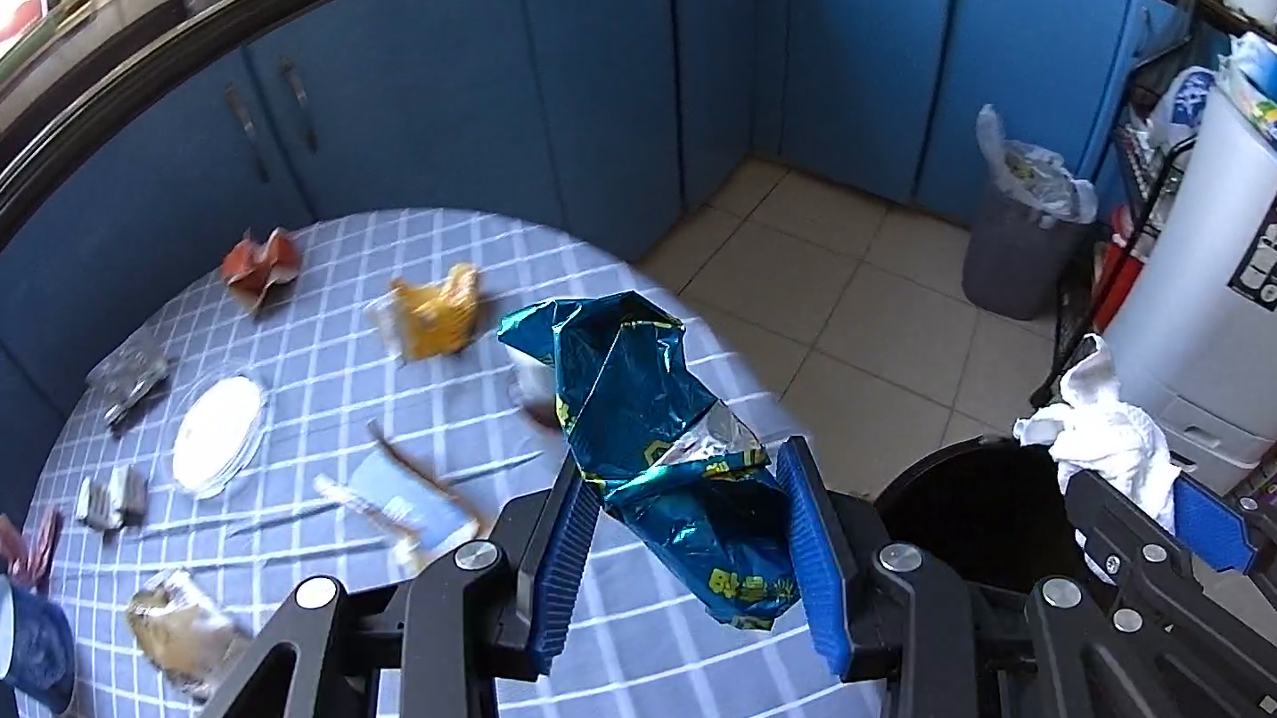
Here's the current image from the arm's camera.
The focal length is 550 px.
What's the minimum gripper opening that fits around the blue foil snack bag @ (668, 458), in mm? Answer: It measures about 30 millimeters.
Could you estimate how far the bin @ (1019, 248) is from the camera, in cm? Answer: It's 94.7 centimeters away.
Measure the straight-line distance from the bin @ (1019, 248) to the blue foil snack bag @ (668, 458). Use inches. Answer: Just about 43.0 inches.
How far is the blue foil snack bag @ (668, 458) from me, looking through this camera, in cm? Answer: Depth: 9.9 centimeters.
